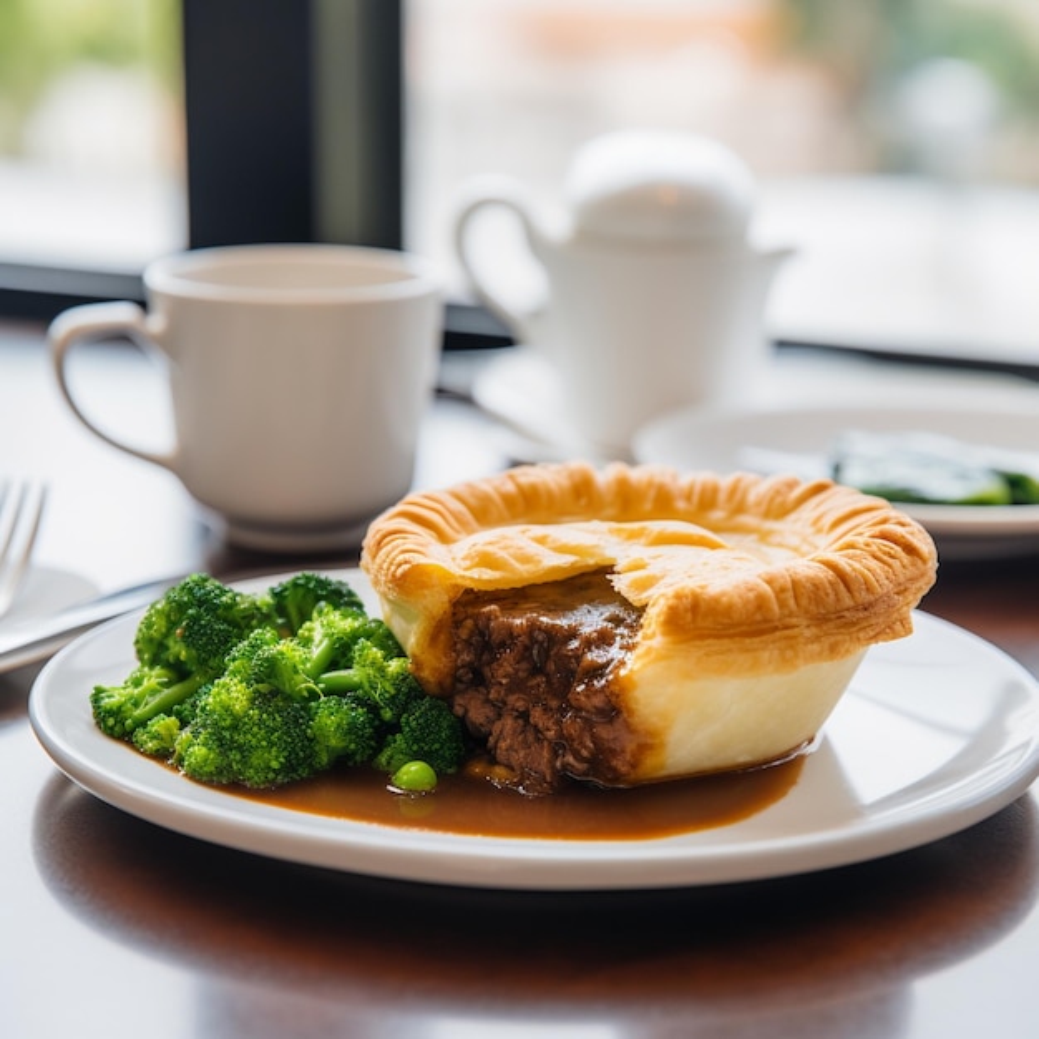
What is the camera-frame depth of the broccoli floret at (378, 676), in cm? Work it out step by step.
Opposite edges: (321, 675), (401, 716)
Actual size across the view: about 2.2 cm
Apparent size = sqrt((401 - 321)^2 + (716 - 675)^2) = 90 px
Focal length: about 2980 px
Distance from the camera = focal length * actual size / apparent size = 2980 * 2.2 / 90 = 72.8 cm
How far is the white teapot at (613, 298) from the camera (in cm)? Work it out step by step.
Opposite edges: (582, 147), (733, 384)
Actual size across the view: about 8.9 cm
Apparent size = sqrt((733 - 582)^2 + (384 - 147)^2) = 281 px
Distance from the camera = focal length * actual size / apparent size = 2980 * 8.9 / 281 = 94.4 cm
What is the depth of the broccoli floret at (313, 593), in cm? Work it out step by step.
Opposite edges: (277, 615), (354, 591)
Actual size across the view: about 2.1 cm
Apparent size = sqrt((354 - 277)^2 + (615 - 591)^2) = 81 px
Distance from the camera = focal length * actual size / apparent size = 2980 * 2.1 / 81 = 77.3 cm
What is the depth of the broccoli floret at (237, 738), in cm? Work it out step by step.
Opposite edges: (175, 743), (314, 743)
Actual size across the view: about 3.2 cm
Apparent size = 314 - 175 = 139 px
Distance from the camera = focal length * actual size / apparent size = 2980 * 3.2 / 139 = 68.6 cm
